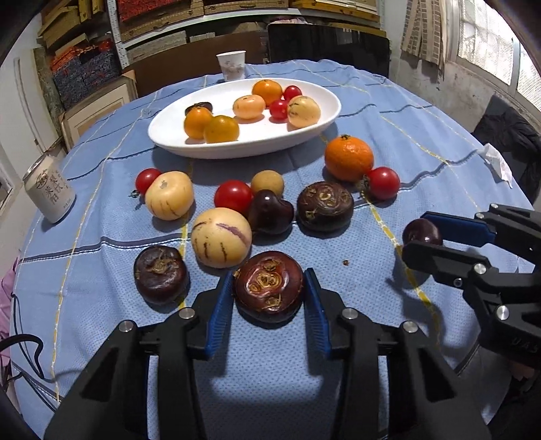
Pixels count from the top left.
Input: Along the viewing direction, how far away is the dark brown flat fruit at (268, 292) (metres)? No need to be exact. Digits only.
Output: 0.10
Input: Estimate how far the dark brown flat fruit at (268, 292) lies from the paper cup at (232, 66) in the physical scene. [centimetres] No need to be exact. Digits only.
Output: 52
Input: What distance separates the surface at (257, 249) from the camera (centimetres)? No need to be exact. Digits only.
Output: 15
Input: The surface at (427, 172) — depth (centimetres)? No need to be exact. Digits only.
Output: 18
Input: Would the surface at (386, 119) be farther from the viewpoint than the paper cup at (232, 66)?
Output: no
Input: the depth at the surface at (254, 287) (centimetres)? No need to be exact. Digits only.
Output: 11
